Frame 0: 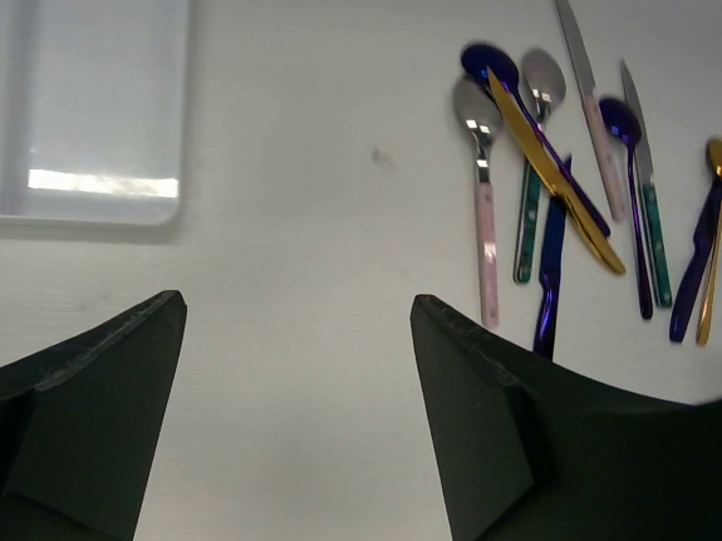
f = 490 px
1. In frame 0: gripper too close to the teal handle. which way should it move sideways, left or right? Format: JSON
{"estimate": "left"}
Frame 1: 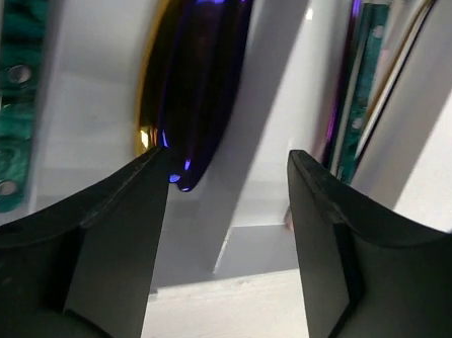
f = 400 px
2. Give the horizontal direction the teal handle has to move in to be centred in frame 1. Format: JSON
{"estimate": "right"}
